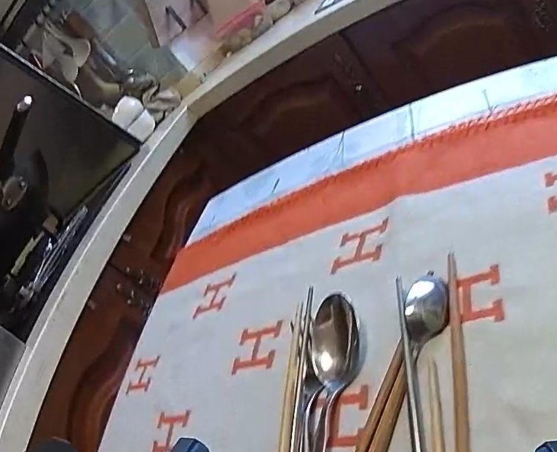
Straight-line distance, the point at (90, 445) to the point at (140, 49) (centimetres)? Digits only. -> 90
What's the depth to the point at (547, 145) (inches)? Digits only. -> 12
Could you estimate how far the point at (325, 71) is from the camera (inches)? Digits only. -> 32
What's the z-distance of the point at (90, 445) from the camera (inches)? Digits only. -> 20
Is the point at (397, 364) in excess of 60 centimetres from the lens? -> Nope.
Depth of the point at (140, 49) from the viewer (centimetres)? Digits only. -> 104
